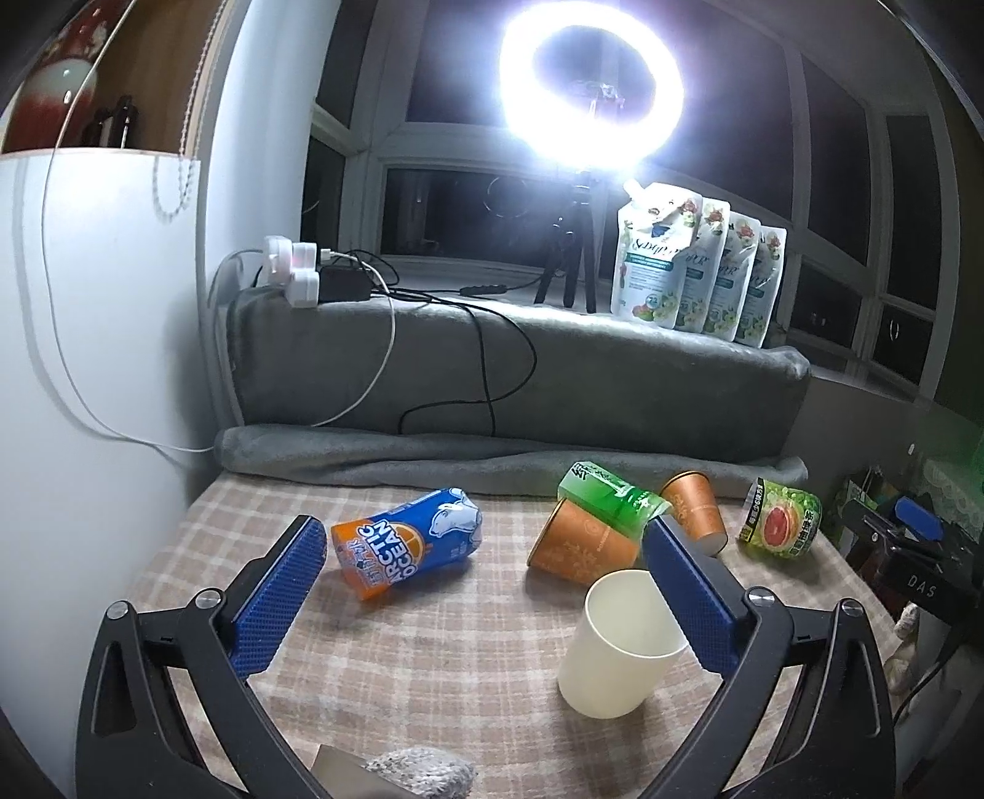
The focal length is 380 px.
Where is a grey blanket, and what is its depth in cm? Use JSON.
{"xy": [510, 467], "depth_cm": 41.4}
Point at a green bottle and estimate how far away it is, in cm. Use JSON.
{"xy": [613, 500], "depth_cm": 35.1}
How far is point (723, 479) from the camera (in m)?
0.419
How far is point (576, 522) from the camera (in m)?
0.303
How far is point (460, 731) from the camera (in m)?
0.180
